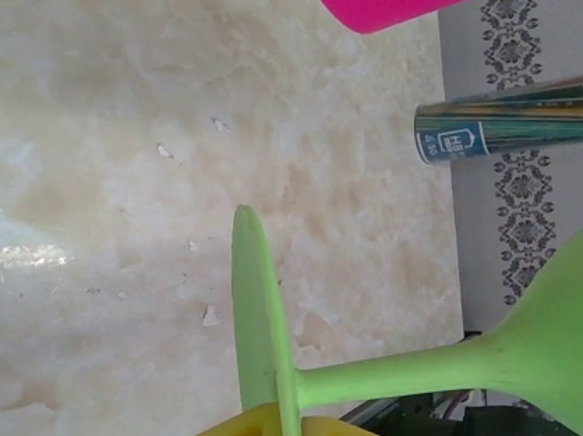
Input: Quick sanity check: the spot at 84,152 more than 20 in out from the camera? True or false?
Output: False
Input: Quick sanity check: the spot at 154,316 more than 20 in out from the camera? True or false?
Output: False
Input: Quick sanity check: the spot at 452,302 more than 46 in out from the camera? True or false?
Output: False
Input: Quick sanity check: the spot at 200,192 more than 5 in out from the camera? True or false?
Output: True
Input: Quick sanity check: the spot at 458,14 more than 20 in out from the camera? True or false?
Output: True
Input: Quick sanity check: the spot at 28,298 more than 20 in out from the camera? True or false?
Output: False
